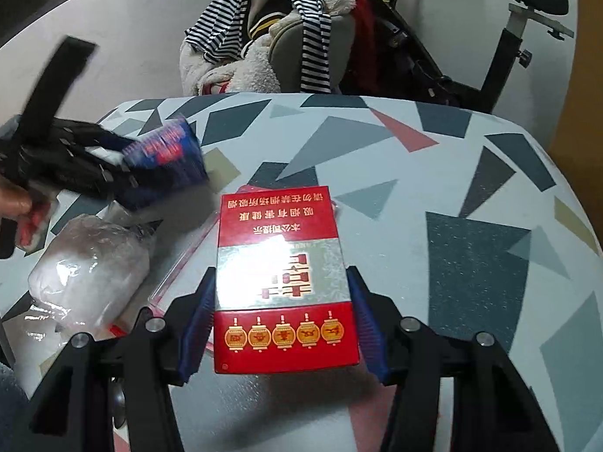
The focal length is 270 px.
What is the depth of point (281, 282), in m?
0.106
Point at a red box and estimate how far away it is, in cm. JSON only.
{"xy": [283, 313], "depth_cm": 9.8}
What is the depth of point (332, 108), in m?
0.390
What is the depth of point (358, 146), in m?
0.304
